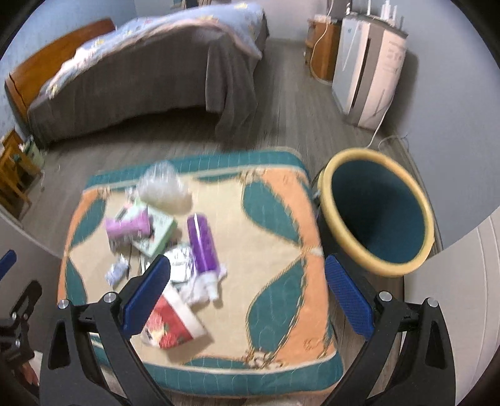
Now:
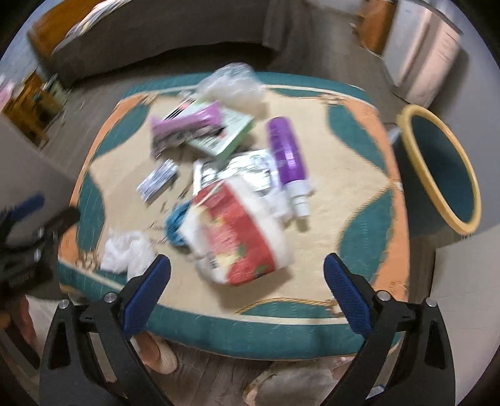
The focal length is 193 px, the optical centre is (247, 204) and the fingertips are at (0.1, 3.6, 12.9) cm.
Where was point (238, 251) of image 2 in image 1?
[163, 328]
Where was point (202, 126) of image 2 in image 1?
[137, 232]
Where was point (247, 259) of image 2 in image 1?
[170, 333]
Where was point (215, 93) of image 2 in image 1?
[149, 194]
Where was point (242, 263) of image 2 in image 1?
[166, 336]
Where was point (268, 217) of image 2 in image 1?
[183, 305]
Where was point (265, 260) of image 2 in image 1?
[182, 333]
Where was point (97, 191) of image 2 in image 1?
[78, 277]
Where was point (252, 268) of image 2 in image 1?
[174, 339]
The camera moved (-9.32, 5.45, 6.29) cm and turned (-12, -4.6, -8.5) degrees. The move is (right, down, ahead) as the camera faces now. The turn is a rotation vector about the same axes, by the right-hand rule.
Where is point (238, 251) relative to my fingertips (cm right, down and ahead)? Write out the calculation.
In image 1: (163, 328)
Lens distortion: too large to triangulate
Estimated depth ≈ 14.8 cm
Right of the camera = (x − centre x) × depth ÷ focal length = (238 − 247) × 14.8 ÷ 193 = -0.7 cm
Down from the camera = (y − centre y) × depth ÷ focal length = (251 − 204) × 14.8 ÷ 193 = 3.6 cm
From the fingertips = (right, down, depth) − fingertips = (-0.7, 3.6, 14.8) − (0.1, 3.6, 12.9) = (-0.8, 0.0, 1.9) cm
Would closing now pinch that exact spot? no
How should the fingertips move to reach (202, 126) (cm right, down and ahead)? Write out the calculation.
In image 1: (137, 232)
Lens distortion: too large to triangulate
Estimated depth ≈ 20.7 cm
Right of the camera ≈ -5.2 cm
Down from the camera ≈ -9.1 cm
From the fingertips = (right, down, depth) − fingertips = (-5.2, -9.1, 20.7) − (0.1, 3.6, 12.9) = (-5.3, -12.7, 7.8) cm
Would closing now pinch that exact spot? no
